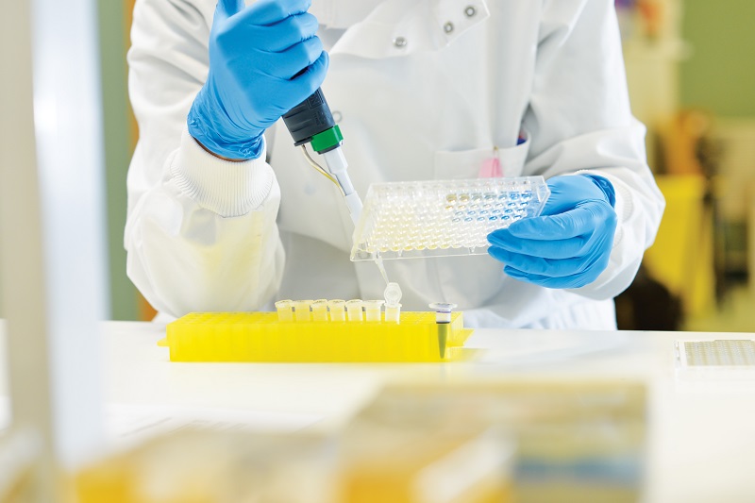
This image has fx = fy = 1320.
estimated 3D distance, the microcentrifuge tube at (443, 323) to the blue nitrile glove at (562, 235) = 11.1 cm.
the lab coat sleeve cuff at (221, 179) ↔ the white pipette shaft at (343, 180) distance = 9.1 cm.
depth at the lab coat sleeve cuff at (221, 179) = 97.6 cm.
pixel (309, 289) distance from pixel (395, 121) = 17.2 cm.
the blue nitrile glove at (562, 235)-pixel (309, 289) closer to camera = The blue nitrile glove at (562, 235).
measured depth of pixel (375, 165) = 113.4 cm.
